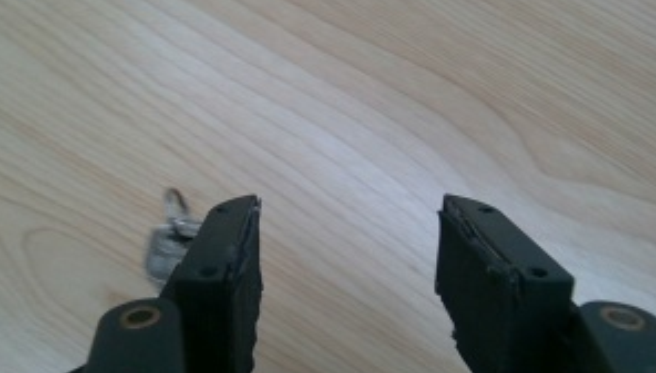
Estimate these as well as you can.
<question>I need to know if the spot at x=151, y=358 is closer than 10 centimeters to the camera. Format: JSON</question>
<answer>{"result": true}</answer>
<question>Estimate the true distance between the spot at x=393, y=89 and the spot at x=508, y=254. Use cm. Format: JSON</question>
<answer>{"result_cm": 11.4}</answer>
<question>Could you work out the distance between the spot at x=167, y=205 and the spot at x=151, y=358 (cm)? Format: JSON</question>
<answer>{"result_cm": 12.2}</answer>
